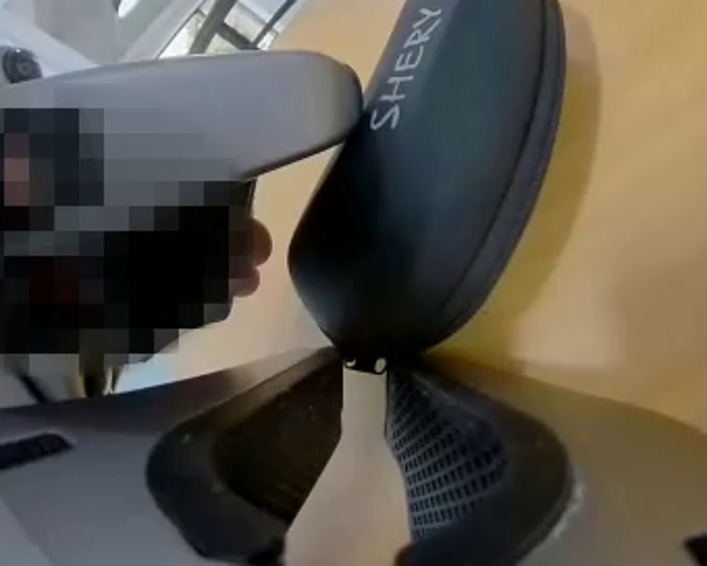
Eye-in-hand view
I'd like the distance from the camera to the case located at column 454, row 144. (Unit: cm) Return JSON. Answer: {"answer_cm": 6.6}
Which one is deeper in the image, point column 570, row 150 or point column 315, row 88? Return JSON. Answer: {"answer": "point column 570, row 150"}
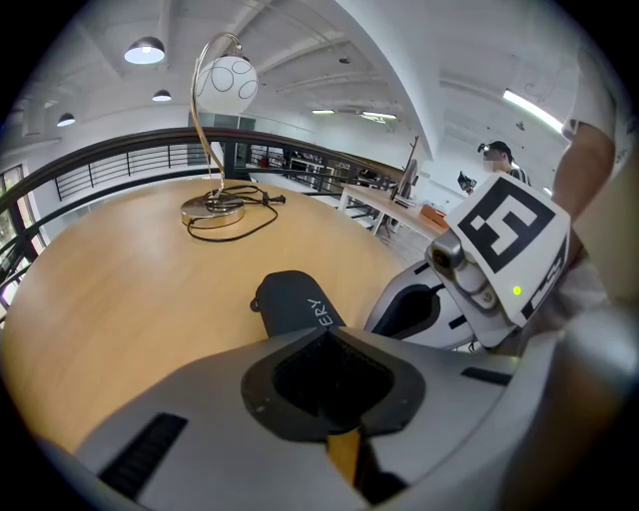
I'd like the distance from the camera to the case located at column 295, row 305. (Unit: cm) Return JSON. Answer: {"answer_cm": 12.6}
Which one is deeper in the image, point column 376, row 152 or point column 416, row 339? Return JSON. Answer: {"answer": "point column 376, row 152"}
